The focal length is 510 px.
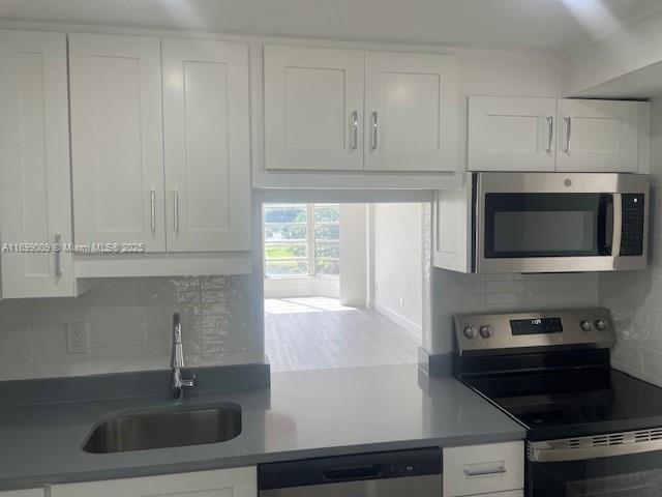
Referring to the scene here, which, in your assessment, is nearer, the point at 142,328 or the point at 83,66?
the point at 83,66

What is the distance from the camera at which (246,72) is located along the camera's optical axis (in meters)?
1.80

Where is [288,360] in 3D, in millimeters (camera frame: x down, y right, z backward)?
(577, -221, -2645)

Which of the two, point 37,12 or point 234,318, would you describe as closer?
point 37,12

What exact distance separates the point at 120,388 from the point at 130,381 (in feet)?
0.15

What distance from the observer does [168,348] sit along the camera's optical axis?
2.08m

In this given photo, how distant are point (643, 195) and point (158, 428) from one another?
2.06 meters

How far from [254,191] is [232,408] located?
2.79 ft

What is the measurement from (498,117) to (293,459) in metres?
1.45

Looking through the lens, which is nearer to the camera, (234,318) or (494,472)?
(494,472)

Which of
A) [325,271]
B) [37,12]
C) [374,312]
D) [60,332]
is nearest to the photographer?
[37,12]

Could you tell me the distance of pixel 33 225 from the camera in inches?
66.7

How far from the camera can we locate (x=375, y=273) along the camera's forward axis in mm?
5062

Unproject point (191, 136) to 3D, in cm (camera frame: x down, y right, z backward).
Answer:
(-39, -48, -177)

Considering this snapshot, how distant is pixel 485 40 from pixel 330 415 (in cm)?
149

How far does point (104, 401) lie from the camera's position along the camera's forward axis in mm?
1993

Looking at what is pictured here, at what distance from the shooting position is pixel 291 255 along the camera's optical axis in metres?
6.89

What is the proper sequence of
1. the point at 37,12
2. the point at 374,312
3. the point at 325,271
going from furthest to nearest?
1. the point at 325,271
2. the point at 374,312
3. the point at 37,12

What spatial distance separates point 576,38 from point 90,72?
1.72 meters

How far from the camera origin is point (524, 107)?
79.4 inches

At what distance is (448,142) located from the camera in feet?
6.39

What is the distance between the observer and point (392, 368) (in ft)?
7.88

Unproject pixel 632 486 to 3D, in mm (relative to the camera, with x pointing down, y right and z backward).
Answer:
(806, 1024, -1748)
